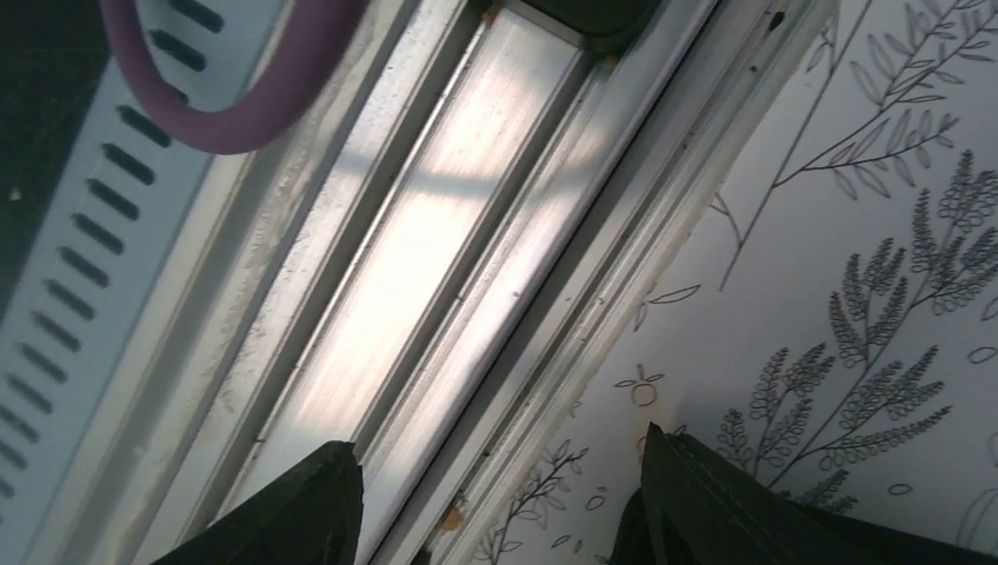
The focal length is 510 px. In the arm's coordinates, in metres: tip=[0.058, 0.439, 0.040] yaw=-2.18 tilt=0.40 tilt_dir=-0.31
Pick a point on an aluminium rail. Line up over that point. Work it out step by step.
Aluminium rail: at (400, 271)
Spot straight below the gripper: (529, 413)
Offset right in the picture ~ -0.032 m
Offset up in the picture ~ 0.037 m
Picture right, in the arm's axes = (cos(yaw), sin(yaw)) = (cos(-2.18), sin(-2.18)) = (-0.572, -0.820)
Picture up, in the arm's axes = (-sin(yaw), cos(yaw)) = (0.820, -0.572)
Move = offset right * picture right + offset up * picture up = -0.032 * (-0.572, -0.820) + 0.037 * (0.820, -0.572) = (0.049, 0.005) m
Goal = tip + move = (0.058, 0.439) + (0.049, 0.005) = (0.107, 0.444) m
Distance to move = sqrt(0.049**2 + 0.005**2) = 0.049 m
Lined up before moving (within 0.02 m)? 0.049 >= 0.02, so no
